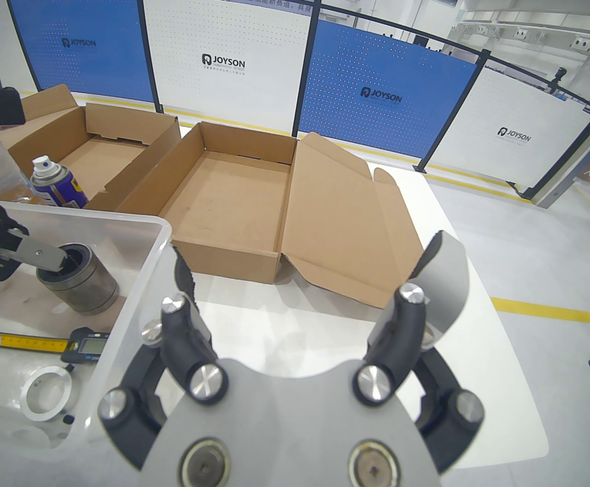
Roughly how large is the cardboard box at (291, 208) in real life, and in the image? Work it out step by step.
Real size ~ 48.3 cm
Edges: (142, 180), (416, 233)
Size in the image = sqrt((416 - 142)**2 + (233 - 180)**2) = 279 px
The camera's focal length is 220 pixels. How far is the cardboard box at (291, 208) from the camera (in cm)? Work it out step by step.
Depth = focal length * real size / size in the image = 220 * 48.3 / 279 = 38.1 cm
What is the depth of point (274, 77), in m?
2.014
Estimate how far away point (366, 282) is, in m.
0.300
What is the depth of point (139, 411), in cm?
6.2
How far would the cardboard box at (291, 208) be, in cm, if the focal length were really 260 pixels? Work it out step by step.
Depth = focal length * real size / size in the image = 260 * 48.3 / 279 = 45.0 cm
